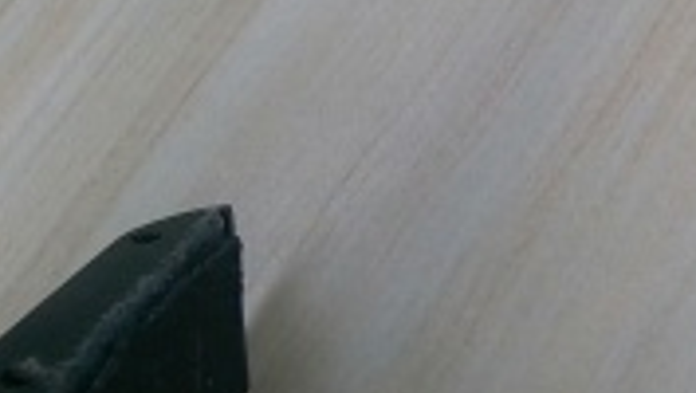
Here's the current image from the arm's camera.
Quick one: depth of the point at <646, 76>, in cm? Roughly is fine.
Answer: 11
How far from the camera would you say the point at <178, 316> is, in cm? Roughly is fine.
Answer: 7
Estimate how far the point at <178, 316> lies from the point at <253, 225> in the physical scene. Answer in cm. Roughly is fine.
Answer: 4
